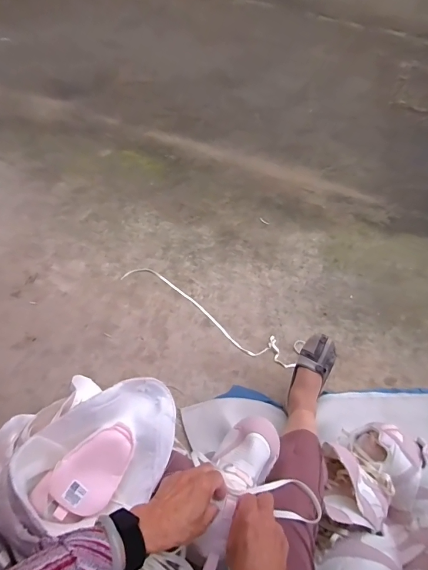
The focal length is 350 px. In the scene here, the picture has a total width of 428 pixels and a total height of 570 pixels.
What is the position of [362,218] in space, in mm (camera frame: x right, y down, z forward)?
(652, -293, 1519)

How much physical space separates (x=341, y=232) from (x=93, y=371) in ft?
3.596

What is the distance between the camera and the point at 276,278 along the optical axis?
1257 millimetres

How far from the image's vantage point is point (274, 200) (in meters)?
1.520

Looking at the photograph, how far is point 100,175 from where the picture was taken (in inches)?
61.94

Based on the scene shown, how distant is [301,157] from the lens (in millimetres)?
1859

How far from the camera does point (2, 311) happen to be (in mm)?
1101

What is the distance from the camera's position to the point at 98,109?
197.5cm

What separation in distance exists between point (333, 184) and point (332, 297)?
728 millimetres

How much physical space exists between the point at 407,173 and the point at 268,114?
0.910 m

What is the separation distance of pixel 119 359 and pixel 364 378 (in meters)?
0.729

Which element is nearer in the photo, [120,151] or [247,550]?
[247,550]

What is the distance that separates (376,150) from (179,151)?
1.159 m

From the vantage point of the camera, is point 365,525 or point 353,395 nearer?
point 365,525

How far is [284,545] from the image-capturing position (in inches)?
16.66

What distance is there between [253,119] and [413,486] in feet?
6.579

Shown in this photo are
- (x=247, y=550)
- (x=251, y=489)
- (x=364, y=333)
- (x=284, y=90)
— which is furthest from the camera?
(x=284, y=90)

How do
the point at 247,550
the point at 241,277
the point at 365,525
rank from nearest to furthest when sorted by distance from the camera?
the point at 247,550, the point at 365,525, the point at 241,277

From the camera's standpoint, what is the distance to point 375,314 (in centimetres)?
120.2

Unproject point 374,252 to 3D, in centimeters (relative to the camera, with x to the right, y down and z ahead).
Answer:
(65.4, -13.3, 140.7)

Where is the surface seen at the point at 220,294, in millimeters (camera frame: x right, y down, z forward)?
(21, 33, 1189)

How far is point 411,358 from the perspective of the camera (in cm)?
109.0
